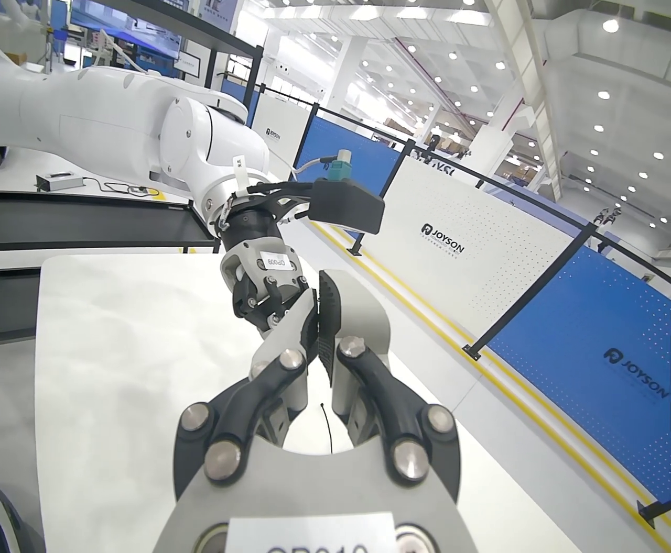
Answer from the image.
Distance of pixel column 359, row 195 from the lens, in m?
About 0.180 m.

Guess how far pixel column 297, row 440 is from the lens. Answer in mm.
It's 354 mm away.

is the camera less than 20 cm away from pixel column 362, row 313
Yes

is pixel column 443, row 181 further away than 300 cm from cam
No

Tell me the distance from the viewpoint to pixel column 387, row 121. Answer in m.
Estimated at 5.733 m.

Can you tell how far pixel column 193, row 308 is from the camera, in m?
0.462 m, roughly.

